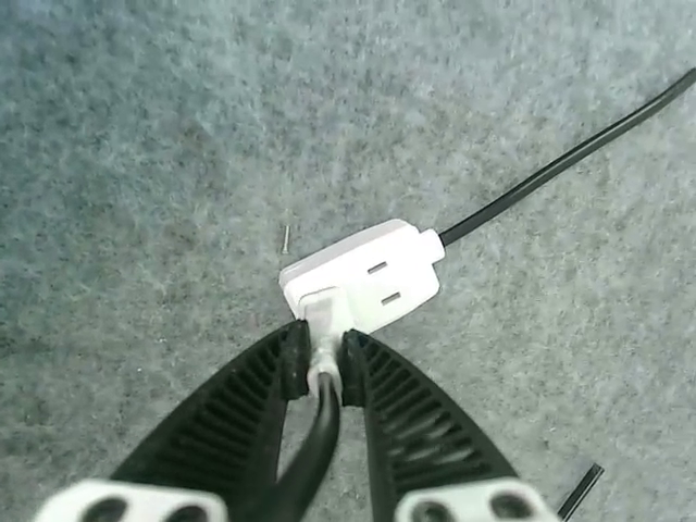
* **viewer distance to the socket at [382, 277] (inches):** 6.2
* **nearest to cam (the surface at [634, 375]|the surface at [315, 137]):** surface at [315, 137]
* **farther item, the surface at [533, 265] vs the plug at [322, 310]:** surface at [533, 265]
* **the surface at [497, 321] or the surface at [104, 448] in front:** surface at [104, 448]
